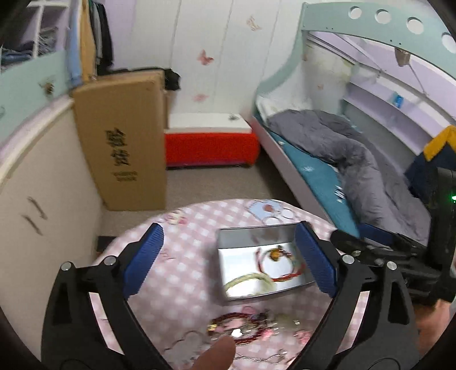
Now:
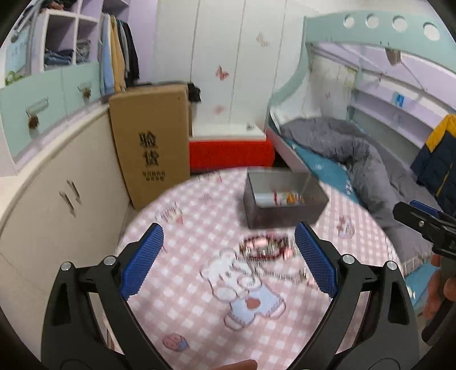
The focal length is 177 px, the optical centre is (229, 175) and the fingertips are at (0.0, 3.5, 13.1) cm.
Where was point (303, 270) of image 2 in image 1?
[283, 350]
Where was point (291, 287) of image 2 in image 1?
[266, 367]
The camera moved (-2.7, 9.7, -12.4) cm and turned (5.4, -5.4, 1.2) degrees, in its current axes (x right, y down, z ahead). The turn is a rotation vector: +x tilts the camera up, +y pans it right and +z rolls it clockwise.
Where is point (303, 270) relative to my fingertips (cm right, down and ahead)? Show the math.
Same point in image 1: (283, 350)
Lens distortion: too large to triangulate
Depth by eye ≈ 23.5 cm
Right of the camera ≈ 11.9 cm
Down from the camera ≈ 15.2 cm
From the fingertips = (right, down, depth) - fingertips = (11.9, 15.2, 23.5) - (0.0, 3.5, 13.1) = (11.9, 11.7, 10.4) cm
Between the fingers? no
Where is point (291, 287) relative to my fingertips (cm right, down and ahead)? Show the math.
Same point in image 1: (266, 367)
Lens distortion: too large to triangulate
Depth by eye ≈ 21.1 cm
Right of the camera ≈ 9.2 cm
Down from the camera ≈ 16.5 cm
From the fingertips = (right, down, depth) - fingertips = (9.2, 16.5, 21.1) - (0.0, 3.5, 13.1) = (9.2, 13.0, 8.0) cm
Between the fingers? no
